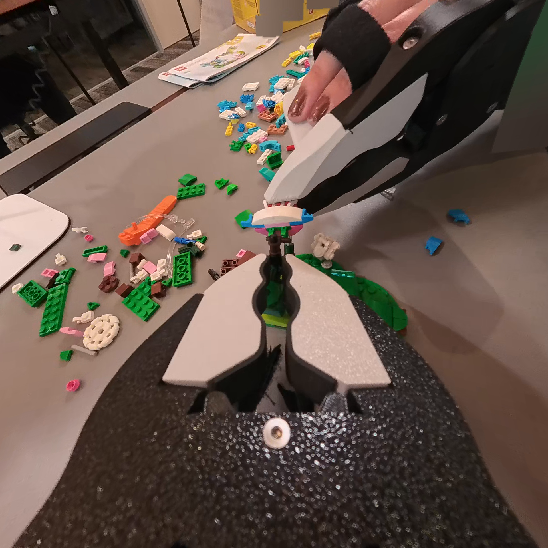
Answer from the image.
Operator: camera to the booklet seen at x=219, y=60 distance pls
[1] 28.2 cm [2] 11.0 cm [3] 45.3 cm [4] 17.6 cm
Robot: 3
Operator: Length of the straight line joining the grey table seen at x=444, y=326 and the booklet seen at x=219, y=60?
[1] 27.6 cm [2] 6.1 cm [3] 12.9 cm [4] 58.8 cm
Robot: 4
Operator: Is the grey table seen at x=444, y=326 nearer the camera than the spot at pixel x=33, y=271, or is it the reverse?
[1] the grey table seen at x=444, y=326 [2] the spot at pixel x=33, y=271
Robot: 1
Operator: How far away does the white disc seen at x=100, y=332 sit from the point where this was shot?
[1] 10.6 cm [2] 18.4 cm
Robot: 2
